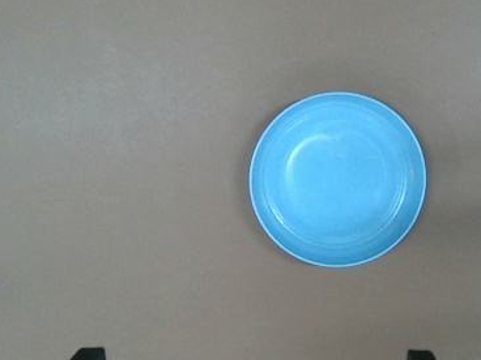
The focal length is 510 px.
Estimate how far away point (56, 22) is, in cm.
57.5
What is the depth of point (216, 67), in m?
0.581
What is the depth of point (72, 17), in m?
0.574
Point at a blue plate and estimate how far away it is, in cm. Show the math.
Pixel: (337, 172)
Edges: (250, 180), (425, 180)
Span in pixels = 425 - 250 = 175 px
True span: about 19.8 cm
Depth = focal length * true span / span in pixels = 510 * 19.8 / 175 = 57.7 cm
